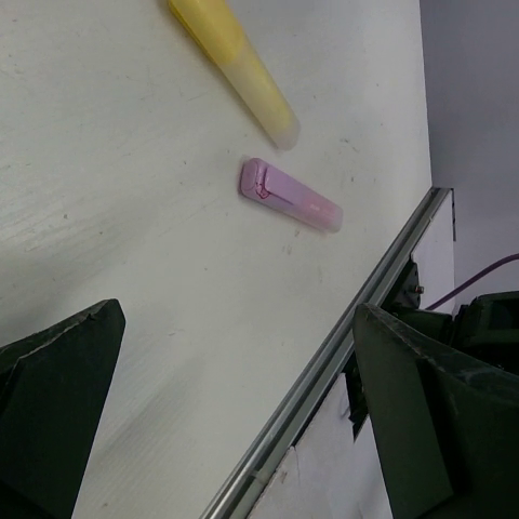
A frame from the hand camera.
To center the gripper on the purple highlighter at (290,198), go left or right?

I'd say right.

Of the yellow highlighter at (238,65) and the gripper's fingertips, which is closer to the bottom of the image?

The gripper's fingertips are nearer the bottom of the image than the yellow highlighter at (238,65).

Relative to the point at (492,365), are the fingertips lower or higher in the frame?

The fingertips are higher in the frame.

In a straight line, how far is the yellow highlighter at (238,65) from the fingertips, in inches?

roughly 5.5 inches

